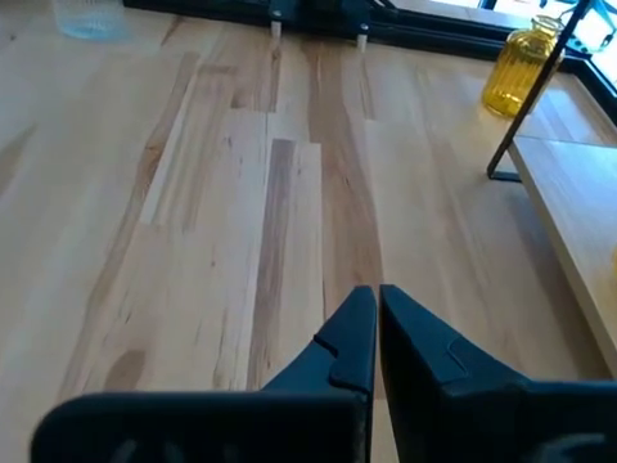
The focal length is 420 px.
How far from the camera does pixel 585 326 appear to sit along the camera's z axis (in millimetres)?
286

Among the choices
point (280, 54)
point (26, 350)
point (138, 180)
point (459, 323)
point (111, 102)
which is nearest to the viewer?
point (26, 350)

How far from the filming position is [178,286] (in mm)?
272

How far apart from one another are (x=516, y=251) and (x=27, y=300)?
0.341 m

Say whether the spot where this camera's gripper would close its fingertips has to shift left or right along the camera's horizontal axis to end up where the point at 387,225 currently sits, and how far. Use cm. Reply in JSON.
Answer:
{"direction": "right", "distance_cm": 4.5}

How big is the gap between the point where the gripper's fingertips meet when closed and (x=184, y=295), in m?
0.188

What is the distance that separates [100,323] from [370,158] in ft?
0.825

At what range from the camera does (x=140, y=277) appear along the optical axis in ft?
0.897

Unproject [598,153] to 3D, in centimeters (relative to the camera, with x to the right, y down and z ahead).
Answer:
(25.9, -7.0, 35.3)

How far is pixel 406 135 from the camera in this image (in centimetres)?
41.1

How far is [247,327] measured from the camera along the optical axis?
10.19 inches

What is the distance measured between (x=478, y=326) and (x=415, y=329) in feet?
0.745

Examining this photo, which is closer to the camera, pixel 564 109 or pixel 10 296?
pixel 10 296

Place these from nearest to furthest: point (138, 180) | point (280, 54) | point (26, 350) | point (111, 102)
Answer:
point (26, 350)
point (138, 180)
point (111, 102)
point (280, 54)

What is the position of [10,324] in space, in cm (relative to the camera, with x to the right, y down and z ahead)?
(-16.6, 5.2, 24.4)

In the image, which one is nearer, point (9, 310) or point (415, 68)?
point (9, 310)

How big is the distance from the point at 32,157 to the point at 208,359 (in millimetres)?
218

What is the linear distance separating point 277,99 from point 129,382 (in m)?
0.295

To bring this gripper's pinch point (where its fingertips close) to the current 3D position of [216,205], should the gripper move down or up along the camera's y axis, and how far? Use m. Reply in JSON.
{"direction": "up", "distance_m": 0.039}

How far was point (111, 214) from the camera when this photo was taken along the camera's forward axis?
0.304 metres

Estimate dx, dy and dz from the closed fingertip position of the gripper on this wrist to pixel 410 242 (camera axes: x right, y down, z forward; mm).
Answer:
(61, -10, 211)

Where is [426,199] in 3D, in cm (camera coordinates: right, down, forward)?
(10.2, -2.7, 35.3)

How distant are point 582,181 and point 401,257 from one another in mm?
165

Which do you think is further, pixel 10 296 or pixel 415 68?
pixel 415 68

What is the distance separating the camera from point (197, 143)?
36.4cm

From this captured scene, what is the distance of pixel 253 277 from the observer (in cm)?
28.3

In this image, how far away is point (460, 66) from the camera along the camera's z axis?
526 millimetres
